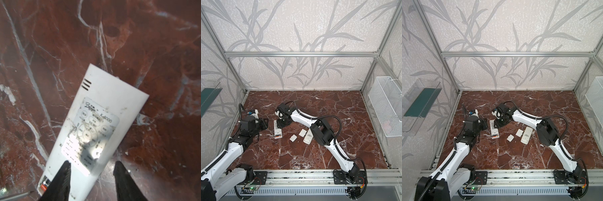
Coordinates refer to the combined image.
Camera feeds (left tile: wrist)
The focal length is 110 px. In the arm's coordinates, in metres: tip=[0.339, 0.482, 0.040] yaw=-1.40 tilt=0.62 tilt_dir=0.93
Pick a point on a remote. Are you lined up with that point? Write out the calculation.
Remote: at (101, 97)
Where the gripper would land if lowered vertically: (92, 162)
Offset right in the image ~ 0.009 m
Offset up in the image ~ 0.052 m
Image right, in the arm's axes = (cos(yaw), sin(yaw)) = (cos(-1.40), sin(-1.40)) = (0.170, -0.985)
Image up, in the arm's axes = (-sin(yaw), cos(yaw)) = (0.985, 0.170)
Move = offset right * image right + offset up * image up = 0.009 * (0.170, -0.985) + 0.052 * (0.985, 0.170) = (0.053, 0.000) m
Goal = tip + move = (0.339, 0.482) + (0.053, 0.000) = (0.392, 0.482) m
Length of the move = sqrt(0.053**2 + 0.000**2) = 0.053 m
Lined up (within 0.02 m)? 0.053 >= 0.02, so no
